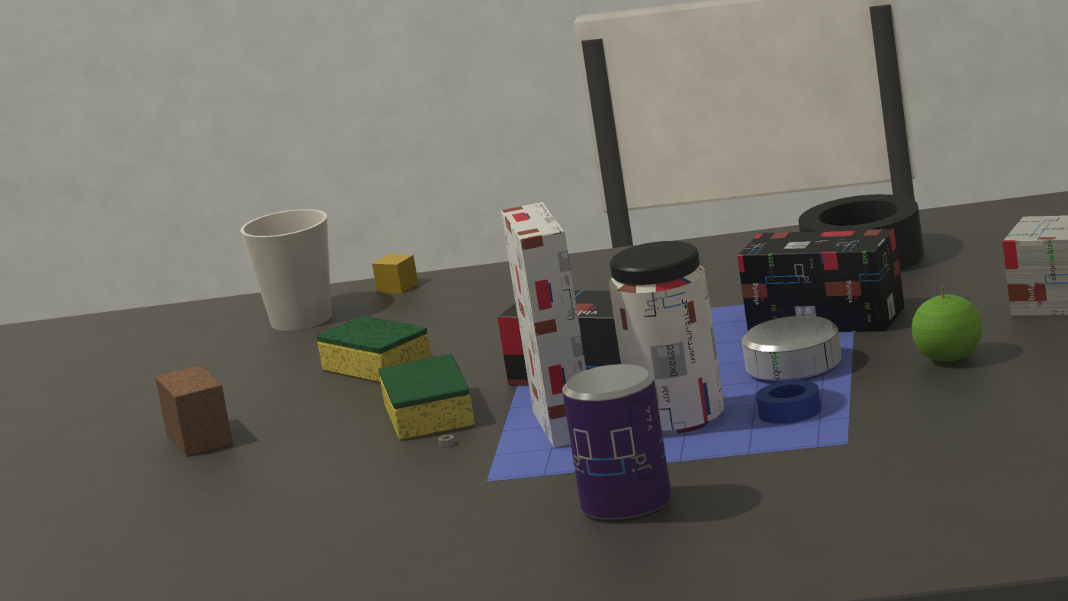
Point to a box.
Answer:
(194, 410)

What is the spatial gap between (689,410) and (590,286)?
460 millimetres

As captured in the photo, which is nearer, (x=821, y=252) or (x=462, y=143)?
(x=821, y=252)

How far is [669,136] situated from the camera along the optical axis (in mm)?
4607

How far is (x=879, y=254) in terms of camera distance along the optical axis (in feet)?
10.205

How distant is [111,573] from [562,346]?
42.4 centimetres

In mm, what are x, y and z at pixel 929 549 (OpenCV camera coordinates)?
(299, 188, 2633)

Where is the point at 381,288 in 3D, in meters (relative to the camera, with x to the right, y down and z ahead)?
(-0.152, -0.012, 3.468)

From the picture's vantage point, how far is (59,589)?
2827 mm

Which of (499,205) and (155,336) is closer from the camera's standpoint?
(155,336)

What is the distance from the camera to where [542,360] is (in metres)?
2.942

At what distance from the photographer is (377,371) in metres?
3.197

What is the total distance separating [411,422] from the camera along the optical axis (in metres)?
3.039

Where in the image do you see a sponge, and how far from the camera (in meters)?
(371,346), 3.193 meters

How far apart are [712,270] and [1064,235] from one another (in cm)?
42.0

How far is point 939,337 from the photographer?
299.4 centimetres

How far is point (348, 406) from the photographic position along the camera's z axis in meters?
3.152

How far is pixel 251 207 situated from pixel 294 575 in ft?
10.413

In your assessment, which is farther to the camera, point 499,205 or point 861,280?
point 499,205
